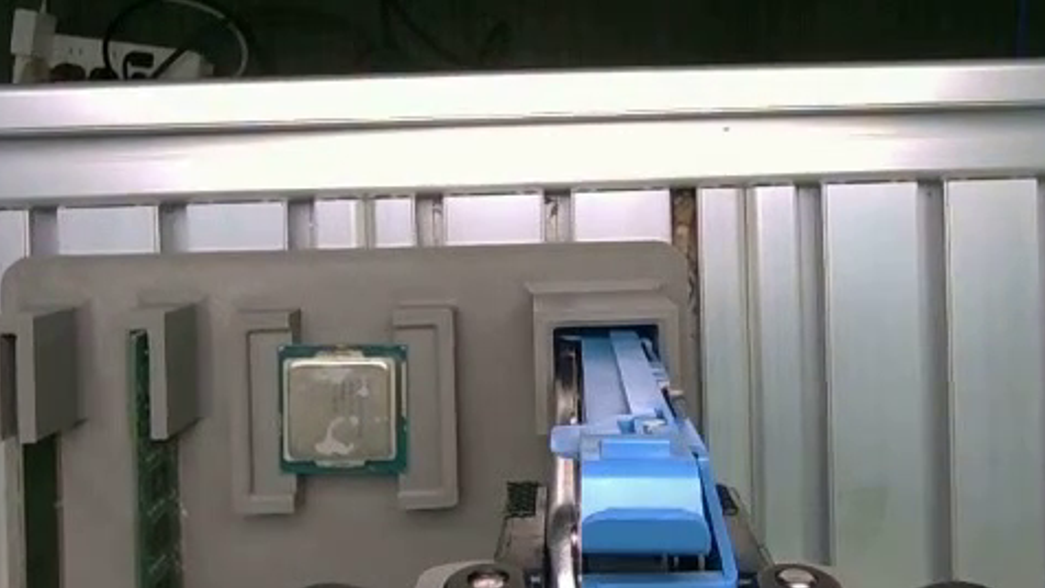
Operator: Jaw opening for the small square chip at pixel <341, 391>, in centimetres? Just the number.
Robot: 3.4
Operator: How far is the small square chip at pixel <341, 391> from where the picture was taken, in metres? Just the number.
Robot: 0.248
